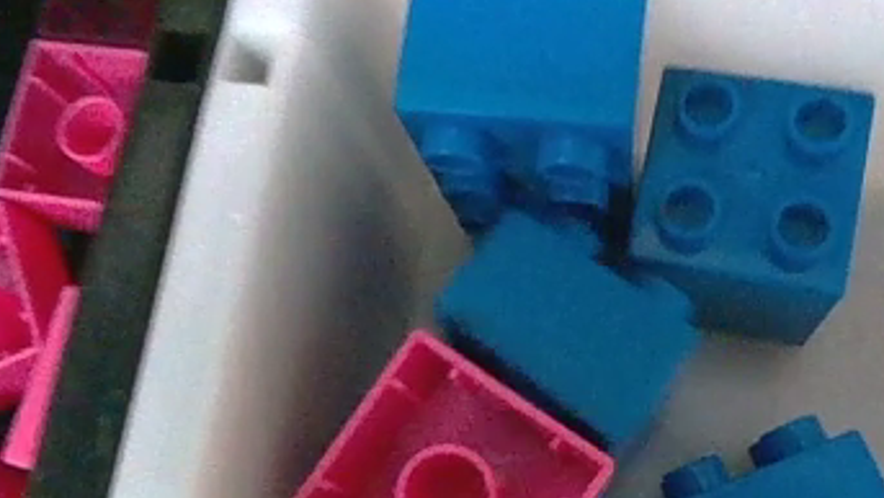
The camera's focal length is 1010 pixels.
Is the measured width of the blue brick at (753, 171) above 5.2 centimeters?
No
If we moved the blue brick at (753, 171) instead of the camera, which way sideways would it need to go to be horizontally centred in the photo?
Left
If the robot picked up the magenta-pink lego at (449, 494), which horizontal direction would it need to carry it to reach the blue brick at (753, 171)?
Right
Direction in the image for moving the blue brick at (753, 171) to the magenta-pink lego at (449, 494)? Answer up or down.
Down
